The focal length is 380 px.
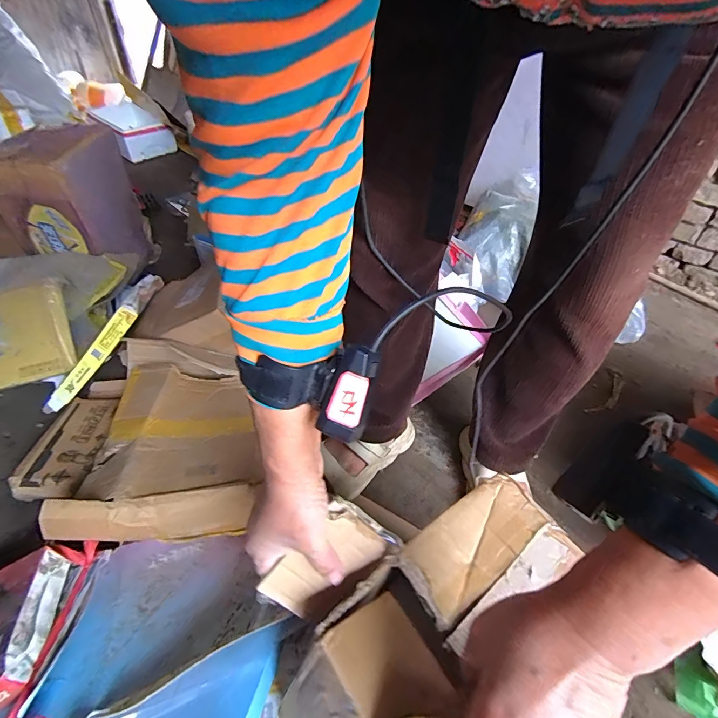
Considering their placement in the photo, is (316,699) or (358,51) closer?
(358,51)

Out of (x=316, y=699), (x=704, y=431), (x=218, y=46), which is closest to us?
(x=218, y=46)

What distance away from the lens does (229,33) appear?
160mm

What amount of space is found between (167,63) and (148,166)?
73.3 cm

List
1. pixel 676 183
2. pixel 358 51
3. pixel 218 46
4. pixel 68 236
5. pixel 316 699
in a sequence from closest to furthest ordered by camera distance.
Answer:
pixel 218 46 < pixel 358 51 < pixel 316 699 < pixel 676 183 < pixel 68 236

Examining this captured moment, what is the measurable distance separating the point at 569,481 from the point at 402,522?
0.42 m

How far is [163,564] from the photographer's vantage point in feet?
1.78

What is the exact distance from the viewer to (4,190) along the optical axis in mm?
824

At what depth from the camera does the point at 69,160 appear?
2.768 ft

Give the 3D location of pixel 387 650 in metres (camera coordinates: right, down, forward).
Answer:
(0.023, 0.228, 0.301)

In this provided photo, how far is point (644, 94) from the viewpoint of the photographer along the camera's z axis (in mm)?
288

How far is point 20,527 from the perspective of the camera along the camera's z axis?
626 millimetres

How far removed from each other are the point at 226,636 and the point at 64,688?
0.548 ft

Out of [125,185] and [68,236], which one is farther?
[125,185]

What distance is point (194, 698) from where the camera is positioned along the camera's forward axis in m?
0.39

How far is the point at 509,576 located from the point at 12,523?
0.76m

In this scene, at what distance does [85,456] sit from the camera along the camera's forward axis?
26.54 inches

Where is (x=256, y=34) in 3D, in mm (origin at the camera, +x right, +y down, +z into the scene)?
(-43, -137, 163)

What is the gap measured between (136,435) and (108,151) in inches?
30.34

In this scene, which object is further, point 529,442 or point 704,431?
point 529,442

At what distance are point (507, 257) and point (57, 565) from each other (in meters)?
1.11

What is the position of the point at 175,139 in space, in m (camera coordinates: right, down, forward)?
(-0.915, -1.095, 1.916)

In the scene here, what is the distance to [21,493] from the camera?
62.4cm
